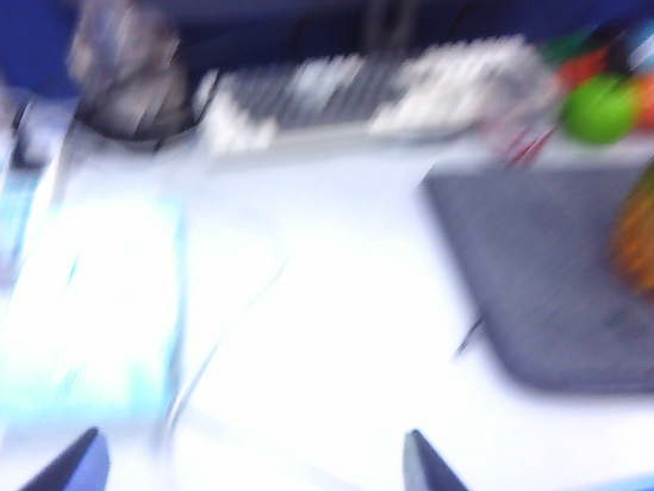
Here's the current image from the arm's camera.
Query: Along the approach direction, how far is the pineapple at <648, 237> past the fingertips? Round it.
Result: 12 inches
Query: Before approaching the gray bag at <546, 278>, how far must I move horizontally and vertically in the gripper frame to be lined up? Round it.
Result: Right by 8 inches, then down by 7 inches
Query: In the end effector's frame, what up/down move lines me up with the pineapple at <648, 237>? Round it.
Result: Down by 6 inches
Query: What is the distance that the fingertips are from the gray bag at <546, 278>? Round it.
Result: 16 inches
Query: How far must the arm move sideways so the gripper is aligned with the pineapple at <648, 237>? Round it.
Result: Right by 11 inches
